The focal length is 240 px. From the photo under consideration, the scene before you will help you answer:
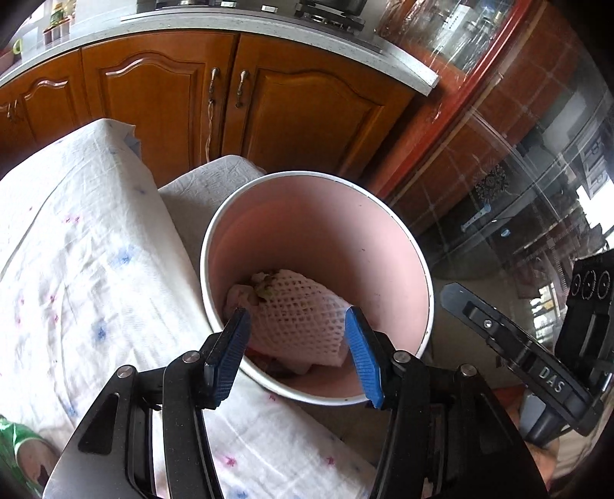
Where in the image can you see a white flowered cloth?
(84, 246)

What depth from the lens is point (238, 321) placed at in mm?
101

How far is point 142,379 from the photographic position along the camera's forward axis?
63 mm

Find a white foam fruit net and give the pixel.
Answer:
(300, 318)

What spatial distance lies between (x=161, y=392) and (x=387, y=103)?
26.30 inches

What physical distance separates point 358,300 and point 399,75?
0.50 m

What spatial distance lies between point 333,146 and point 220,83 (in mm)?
359

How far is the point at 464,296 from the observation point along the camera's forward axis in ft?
0.40

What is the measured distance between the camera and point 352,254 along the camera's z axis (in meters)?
0.29

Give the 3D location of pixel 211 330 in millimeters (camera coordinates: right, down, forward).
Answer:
(-57, 53, 147)

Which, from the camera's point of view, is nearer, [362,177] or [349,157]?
[349,157]

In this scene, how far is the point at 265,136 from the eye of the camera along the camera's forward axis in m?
0.60

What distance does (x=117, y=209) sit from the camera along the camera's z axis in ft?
0.52

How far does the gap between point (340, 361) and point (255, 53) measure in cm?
58.2

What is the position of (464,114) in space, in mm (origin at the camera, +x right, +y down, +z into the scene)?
(385, -314, 369)

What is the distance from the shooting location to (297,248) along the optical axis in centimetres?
30.5

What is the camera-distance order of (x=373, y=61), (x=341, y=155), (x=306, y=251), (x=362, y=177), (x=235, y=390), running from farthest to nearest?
(x=362, y=177), (x=341, y=155), (x=373, y=61), (x=306, y=251), (x=235, y=390)

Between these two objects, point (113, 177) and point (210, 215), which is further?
point (210, 215)

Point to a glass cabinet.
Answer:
(518, 161)

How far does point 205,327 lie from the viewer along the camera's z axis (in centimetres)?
14.6
